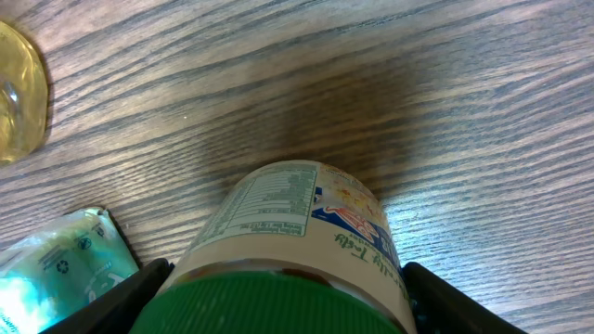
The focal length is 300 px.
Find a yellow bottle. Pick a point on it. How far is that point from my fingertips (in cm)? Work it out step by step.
Where the fingertips would meet: pixel (293, 276), depth: about 9.5 cm
Yellow bottle: pixel (23, 83), depth: about 10.6 cm
Ahead = object depth - fingertip depth = 10.6 - 9.5 = 1.1 cm
Right of the fingertips: about -9.6 cm
Down from the fingertips: about -6.4 cm
Straight-line distance = sqrt(ahead^2 + right^2 + down^2) = sqrt(1.1^2 + (-9.6)^2 + (-6.4)^2) = 11.6 cm
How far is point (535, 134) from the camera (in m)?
0.099
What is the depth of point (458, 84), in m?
0.097
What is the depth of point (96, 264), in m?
0.121
